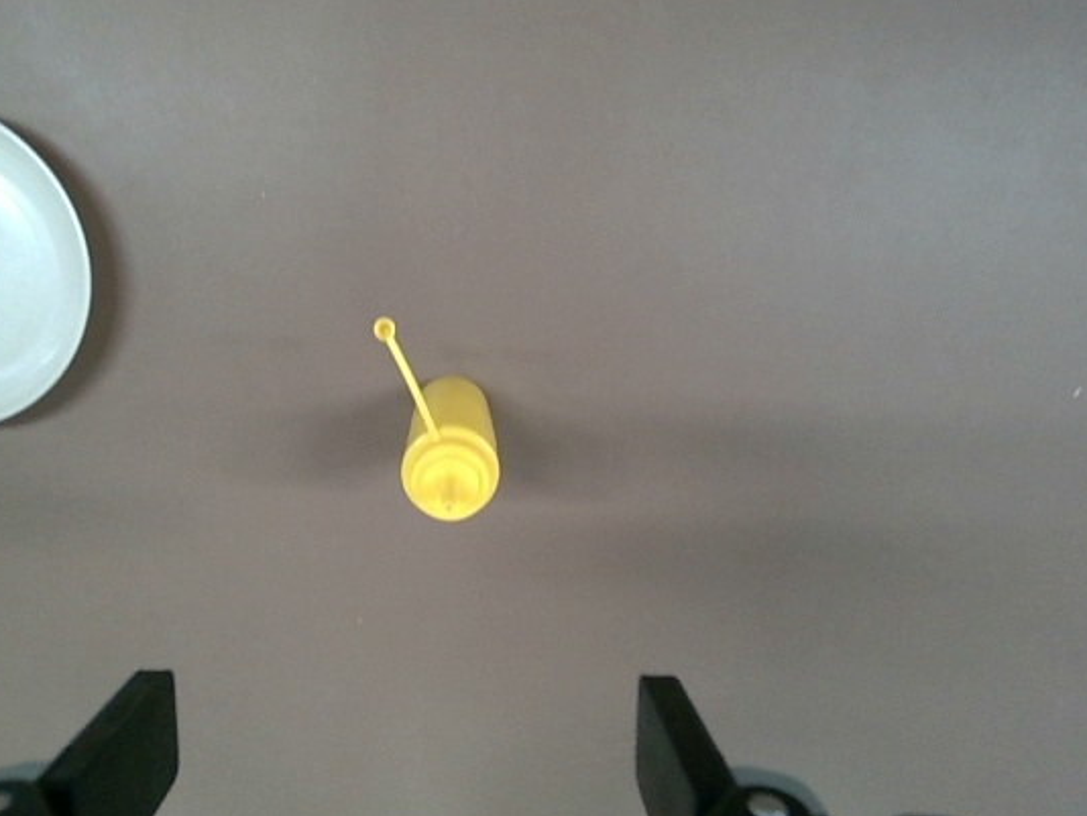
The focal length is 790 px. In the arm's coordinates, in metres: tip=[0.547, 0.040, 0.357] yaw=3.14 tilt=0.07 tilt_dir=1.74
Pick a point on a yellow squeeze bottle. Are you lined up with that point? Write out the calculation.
Yellow squeeze bottle: at (450, 454)
Spot straight below the gripper: (432, 449)
Gap right in the picture ~ 0.008 m
Gap up in the picture ~ -0.002 m
Picture right, in the arm's axes = (cos(yaw), sin(yaw)) = (cos(3.14), sin(3.14)) = (-1.000, 0.002)
Picture up, in the arm's axes = (-sin(yaw), cos(yaw)) = (-0.002, -1.000)
Move = gap right * picture right + gap up * picture up = 0.008 * (-1.000, 0.002) + (-0.002) * (-0.002, -1.000) = (-0.008, 0.002) m
New position = tip + move = (0.547, 0.040) + (-0.008, 0.002) = (0.539, 0.042) m
Distance to move = sqrt((-0.008)**2 + 0.002**2) = 0.008 m
Lined up (within 0.02 m)? 0.008 < 0.02, so yes
